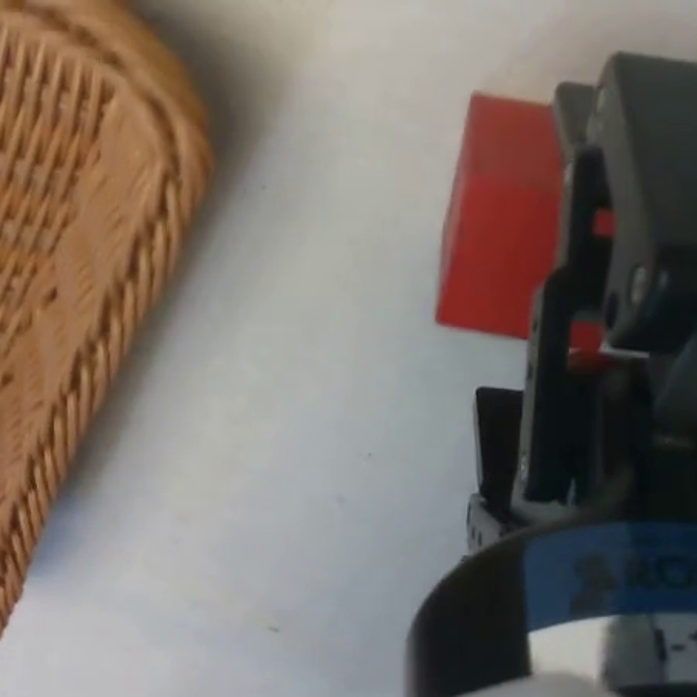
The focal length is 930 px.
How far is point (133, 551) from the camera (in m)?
0.422
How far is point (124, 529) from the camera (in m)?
0.412
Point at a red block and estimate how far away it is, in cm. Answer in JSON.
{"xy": [505, 212], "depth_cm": 23.6}
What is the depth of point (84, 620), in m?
0.459
